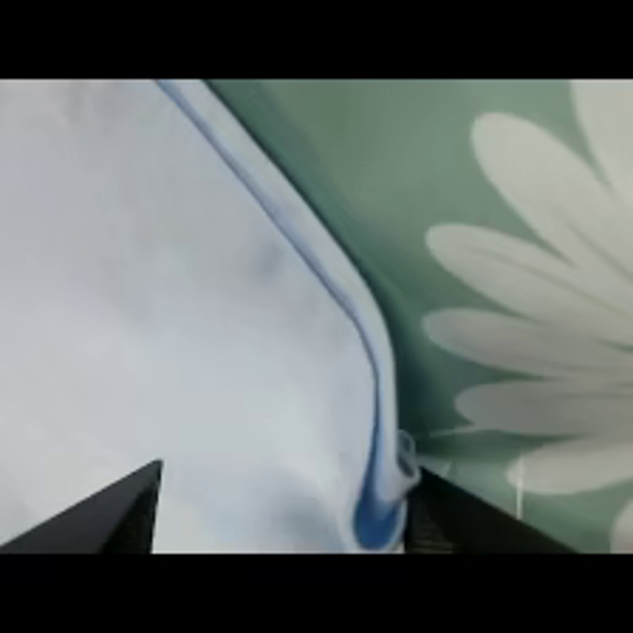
| distance from camera to pixel [430, 137] | 0.120 metres |
| range to pixel [377, 156] | 0.129 metres |
| farther-by pixel [154, 495] vs pixel [108, 527] | 0.034 metres |
| far object pixel [433, 139] vs pixel [145, 501] | pixel [145, 501] |
| pixel [108, 527] distance from pixel [154, 495] | 0.035 metres |
| distance camera to pixel [114, 504] | 0.157 metres |
| pixel [114, 504] to pixel [433, 139] straight line | 0.109 metres |
